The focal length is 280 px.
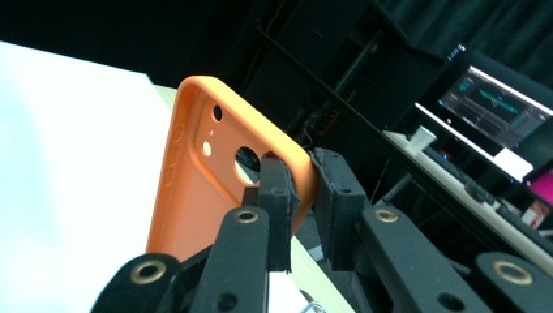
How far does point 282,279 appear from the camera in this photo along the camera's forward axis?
369mm

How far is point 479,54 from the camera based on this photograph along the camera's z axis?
1302mm

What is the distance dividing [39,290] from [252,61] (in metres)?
1.452

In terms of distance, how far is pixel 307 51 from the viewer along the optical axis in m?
1.521

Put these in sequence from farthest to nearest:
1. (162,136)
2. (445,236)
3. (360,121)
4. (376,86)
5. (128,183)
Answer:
(376,86) → (445,236) → (360,121) → (162,136) → (128,183)

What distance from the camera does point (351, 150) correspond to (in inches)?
68.09

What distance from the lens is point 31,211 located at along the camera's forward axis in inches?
10.57

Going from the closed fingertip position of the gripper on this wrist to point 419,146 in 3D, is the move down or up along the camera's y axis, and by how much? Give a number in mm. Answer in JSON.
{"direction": "up", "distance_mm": 44}

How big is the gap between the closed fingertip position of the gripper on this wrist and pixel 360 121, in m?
0.992

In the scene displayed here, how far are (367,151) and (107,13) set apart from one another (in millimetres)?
1374

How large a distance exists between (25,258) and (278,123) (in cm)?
148.1

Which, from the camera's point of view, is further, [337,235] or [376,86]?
[376,86]

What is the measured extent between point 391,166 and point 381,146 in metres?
0.733

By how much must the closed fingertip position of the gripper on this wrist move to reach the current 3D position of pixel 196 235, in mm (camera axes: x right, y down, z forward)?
(-53, 38, 45)

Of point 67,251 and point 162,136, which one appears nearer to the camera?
point 67,251

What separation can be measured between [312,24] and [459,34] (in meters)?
0.927

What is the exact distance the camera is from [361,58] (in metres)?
1.888

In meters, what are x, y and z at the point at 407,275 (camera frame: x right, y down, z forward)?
(0.024, 0.021, 0.050)

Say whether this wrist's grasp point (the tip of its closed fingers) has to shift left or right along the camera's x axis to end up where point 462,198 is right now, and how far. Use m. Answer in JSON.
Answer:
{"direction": "right", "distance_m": 0.630}

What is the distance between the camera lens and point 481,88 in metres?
1.285

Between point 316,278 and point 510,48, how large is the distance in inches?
71.28

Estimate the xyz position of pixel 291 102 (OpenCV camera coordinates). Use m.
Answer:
(0.088, -0.302, 1.600)

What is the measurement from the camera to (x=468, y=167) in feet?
5.355

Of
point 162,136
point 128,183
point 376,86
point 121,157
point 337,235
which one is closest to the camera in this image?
point 337,235

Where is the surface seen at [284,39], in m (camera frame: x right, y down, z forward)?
(0.049, -0.629, 1.531)

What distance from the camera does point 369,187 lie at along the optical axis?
5.746ft
